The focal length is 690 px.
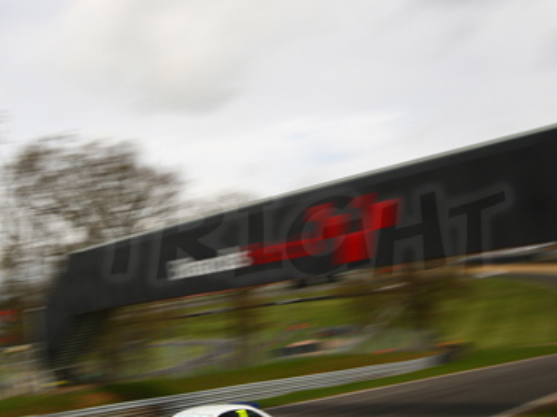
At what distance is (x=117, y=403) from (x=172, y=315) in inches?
469

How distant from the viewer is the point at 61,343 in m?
27.5

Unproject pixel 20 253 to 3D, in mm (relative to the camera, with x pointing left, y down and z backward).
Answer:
(12856, 2241, -32932)

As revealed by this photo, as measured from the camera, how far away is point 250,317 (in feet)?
139

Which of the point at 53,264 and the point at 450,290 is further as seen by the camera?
the point at 450,290

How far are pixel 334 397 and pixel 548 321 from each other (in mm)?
44028

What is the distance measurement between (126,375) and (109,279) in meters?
13.7

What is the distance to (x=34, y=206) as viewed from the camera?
34.2m

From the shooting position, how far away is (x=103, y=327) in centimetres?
2860

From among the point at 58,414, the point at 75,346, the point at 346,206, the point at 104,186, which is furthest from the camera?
the point at 104,186

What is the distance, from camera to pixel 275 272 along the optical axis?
19.3m

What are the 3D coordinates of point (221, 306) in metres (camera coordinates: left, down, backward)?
(3.52, 5.98, -41.56)

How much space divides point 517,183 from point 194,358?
4833cm

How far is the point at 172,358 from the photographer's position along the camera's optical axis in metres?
52.0

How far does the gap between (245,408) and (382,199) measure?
6508mm

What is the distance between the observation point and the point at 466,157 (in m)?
16.6

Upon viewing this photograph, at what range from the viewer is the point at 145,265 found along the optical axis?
2296 cm

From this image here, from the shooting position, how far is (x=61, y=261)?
27.4 metres

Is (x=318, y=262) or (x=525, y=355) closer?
(x=318, y=262)

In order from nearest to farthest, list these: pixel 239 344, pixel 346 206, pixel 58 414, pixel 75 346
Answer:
1. pixel 346 206
2. pixel 58 414
3. pixel 75 346
4. pixel 239 344

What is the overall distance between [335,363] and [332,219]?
2454cm

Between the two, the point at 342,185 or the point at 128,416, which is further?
the point at 128,416

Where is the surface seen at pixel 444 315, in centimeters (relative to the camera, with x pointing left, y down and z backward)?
(-1338, 883, -5824)
